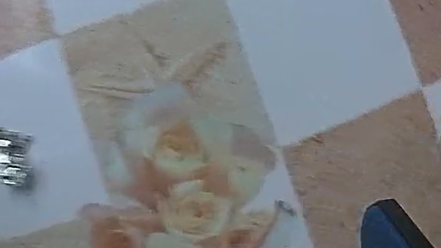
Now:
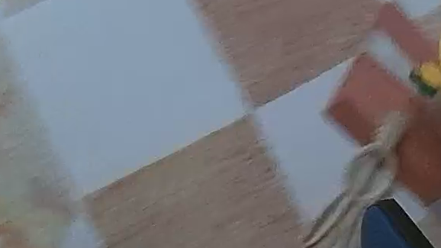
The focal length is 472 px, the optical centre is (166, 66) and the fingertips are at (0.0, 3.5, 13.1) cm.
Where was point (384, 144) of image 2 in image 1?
out of view
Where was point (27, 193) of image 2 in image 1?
[231, 139]
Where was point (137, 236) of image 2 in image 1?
[323, 186]
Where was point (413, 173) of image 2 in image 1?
out of view
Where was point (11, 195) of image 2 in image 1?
[215, 140]
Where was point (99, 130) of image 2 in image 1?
[303, 88]
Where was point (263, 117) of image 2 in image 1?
[428, 95]
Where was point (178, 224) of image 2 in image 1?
[356, 178]
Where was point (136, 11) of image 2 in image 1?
out of view
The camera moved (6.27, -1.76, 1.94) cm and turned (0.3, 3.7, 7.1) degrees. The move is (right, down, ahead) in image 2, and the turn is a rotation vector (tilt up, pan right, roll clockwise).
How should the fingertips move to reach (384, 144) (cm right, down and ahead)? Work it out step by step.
Same point in image 1: out of view, so can't triangulate
Estimated depth ≈ 15.4 cm
Right of the camera ≈ 7.8 cm
Down from the camera ≈ 2.8 cm
From the fingertips = (right, down, depth) - fingertips = (7.8, 2.8, 15.4) - (0.0, 3.5, 13.1) = (7.8, -0.7, 2.3) cm
Between the fingers? no
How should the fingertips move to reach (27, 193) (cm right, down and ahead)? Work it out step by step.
Same point in image 1: (231, 139)
Lens distortion: large, but it mostly cancels out here
Without the rotation = (231, 139) rotated by (-0.3, -3.7, -7.1) degrees = (209, 134)
Shift in x = 209 - 27 = 182 px
Pixels from centre = 209 - 166 = 43 px
Depth = (focal length · move right - pixels from centre · move ahead) / shift = (472 · 6.27 - 43 · 1.94) / 182 = (2959.44 - 83.42) / 182 = 2876.02 / 182 = 15.8 cm
Right of the camera ≈ -4.9 cm
Down from the camera ≈ 4.5 cm
From the fingertips = (right, down, depth) - fingertips = (-4.9, 4.5, 15.8) - (0.0, 3.5, 13.1) = (-4.9, 1.0, 2.7) cm
Between the fingers? no
